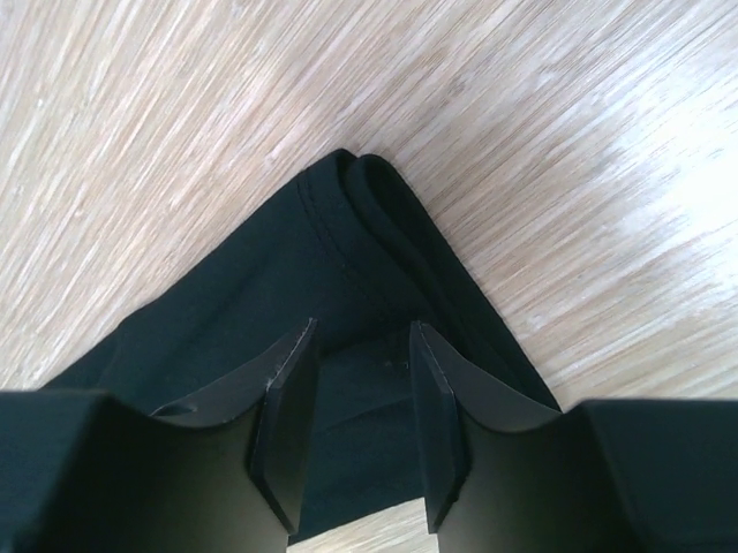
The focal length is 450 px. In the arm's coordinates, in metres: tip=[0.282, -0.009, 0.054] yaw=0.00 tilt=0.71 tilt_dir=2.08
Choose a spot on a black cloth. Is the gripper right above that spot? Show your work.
Black cloth: at (344, 250)
Where the gripper would land: (395, 301)
Gap right in the image ≈ -0.020 m
Gap up in the image ≈ 0.020 m
Image right, in the arm's axes = (cos(yaw), sin(yaw)) = (cos(0.00), sin(0.00)) = (1.000, 0.000)
Image up, in the arm's axes = (-sin(yaw), cos(yaw)) = (0.000, 1.000)
Move = gap right * image right + gap up * image up = -0.020 * (1.000, 0.000) + 0.020 * (0.000, 1.000) = (-0.020, 0.020) m
New position = tip + move = (0.282, -0.009) + (-0.020, 0.020) = (0.262, 0.011) m
Length of the move = sqrt((-0.020)^2 + 0.020^2) = 0.028 m
Lined up (within 0.02 m)? 0.028 >= 0.02, so no
